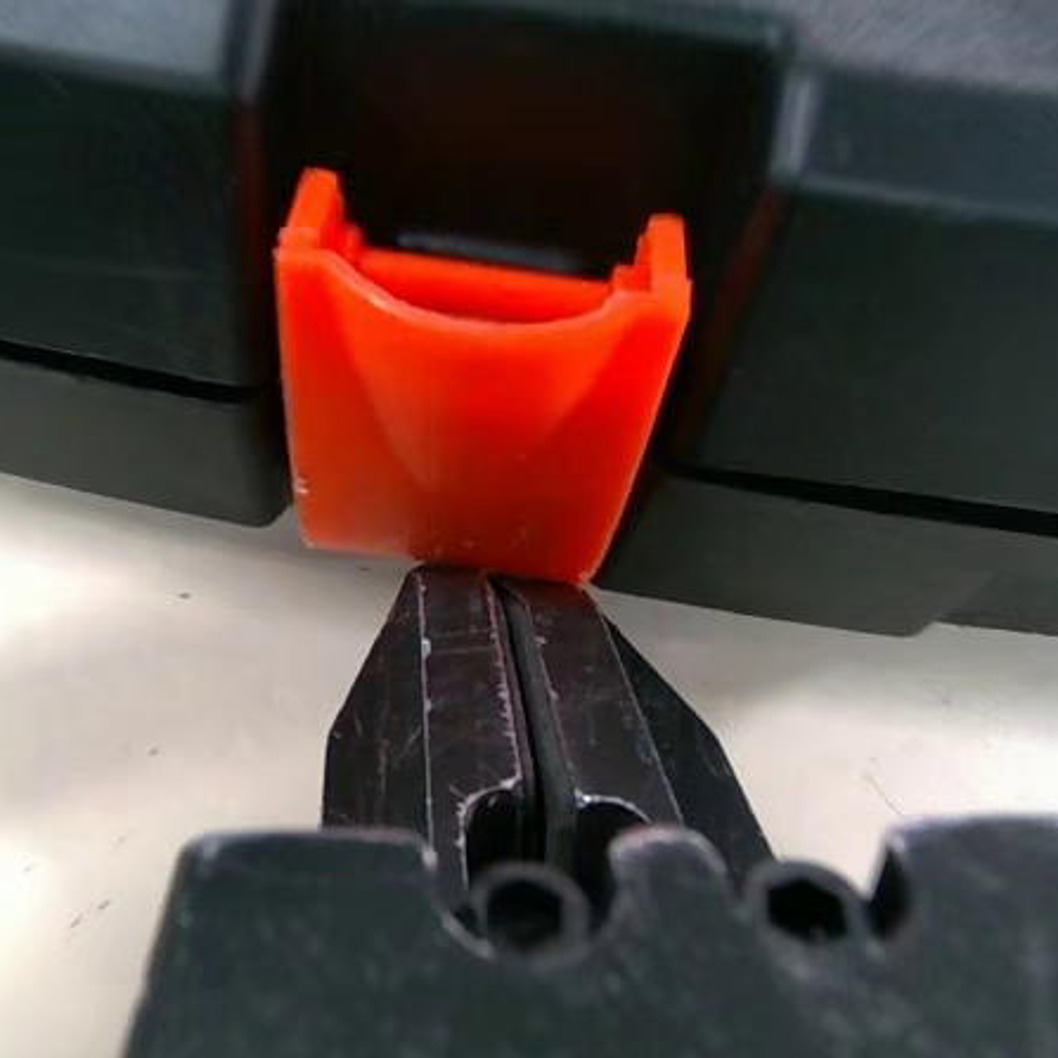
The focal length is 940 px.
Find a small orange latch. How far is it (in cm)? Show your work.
Pixel: (479, 382)
Edge pixels: (280, 353), (660, 404)
Apparent size = √((660 - 280)² + (404 - 353)²) = 383 px
Physical size ≈ 2.8 cm
Depth = focal length × physical size / apparent size = 940 × 2.8 / 383 = 6.9 cm
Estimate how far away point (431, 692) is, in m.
0.07
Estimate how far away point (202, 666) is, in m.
0.10
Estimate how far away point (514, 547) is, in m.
0.08
